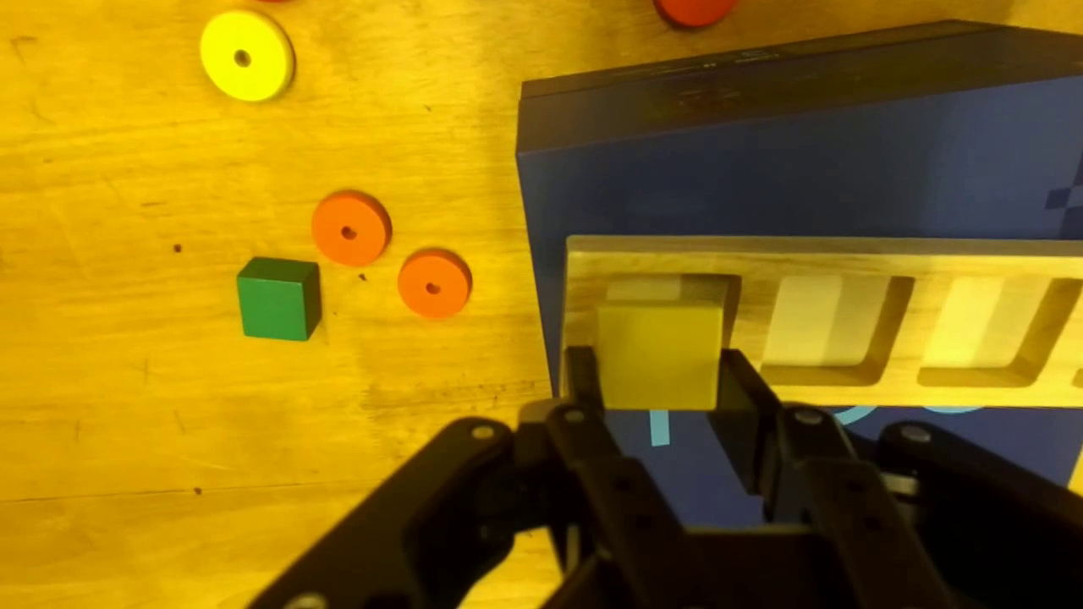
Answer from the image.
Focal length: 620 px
- Should someone behind the camera, looking the same way, grab the blue box near (761, 178) with their right or left hand to avoid reaching across their body?
= right
- Within the frame, could more equal-width items be lined up side by side to the left of the blue box near (761, 178) than to its right?
= yes
